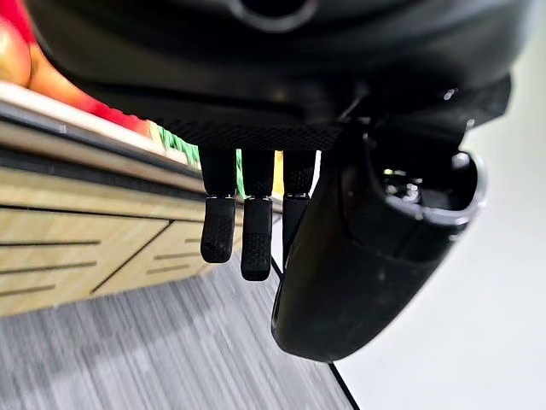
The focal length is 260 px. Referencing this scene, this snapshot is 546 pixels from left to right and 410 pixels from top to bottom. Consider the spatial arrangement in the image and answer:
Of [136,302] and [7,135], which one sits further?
[136,302]

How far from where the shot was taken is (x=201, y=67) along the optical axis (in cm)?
4.5

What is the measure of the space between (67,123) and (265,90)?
0.307m

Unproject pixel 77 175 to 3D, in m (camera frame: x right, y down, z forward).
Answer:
(-0.260, -0.049, 0.319)

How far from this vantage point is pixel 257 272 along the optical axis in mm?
151

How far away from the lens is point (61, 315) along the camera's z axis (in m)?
0.711

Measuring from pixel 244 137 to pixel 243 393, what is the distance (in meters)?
1.237

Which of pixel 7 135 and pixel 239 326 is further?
pixel 239 326

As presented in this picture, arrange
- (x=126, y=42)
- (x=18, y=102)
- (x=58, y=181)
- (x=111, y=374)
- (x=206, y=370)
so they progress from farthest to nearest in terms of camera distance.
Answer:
(x=206, y=370) > (x=111, y=374) > (x=58, y=181) > (x=18, y=102) > (x=126, y=42)

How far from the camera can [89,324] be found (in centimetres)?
75.5

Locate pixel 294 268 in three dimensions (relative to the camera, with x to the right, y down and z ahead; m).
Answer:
(0.002, 0.015, 0.071)

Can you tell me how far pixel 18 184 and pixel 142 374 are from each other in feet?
2.370

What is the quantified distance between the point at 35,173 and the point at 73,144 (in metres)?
0.056

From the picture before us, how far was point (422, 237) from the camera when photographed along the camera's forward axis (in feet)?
0.172

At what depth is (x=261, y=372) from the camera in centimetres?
121.8

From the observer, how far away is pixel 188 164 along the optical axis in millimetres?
419

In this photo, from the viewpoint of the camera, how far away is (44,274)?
511 millimetres

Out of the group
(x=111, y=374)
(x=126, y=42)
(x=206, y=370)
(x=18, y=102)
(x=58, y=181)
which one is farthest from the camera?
(x=206, y=370)

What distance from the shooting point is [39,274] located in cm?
50.1

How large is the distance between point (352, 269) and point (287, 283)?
0.023 metres

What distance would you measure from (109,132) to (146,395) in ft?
2.682

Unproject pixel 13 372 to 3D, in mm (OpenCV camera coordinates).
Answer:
(-615, 351, 558)

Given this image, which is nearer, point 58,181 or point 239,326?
point 58,181
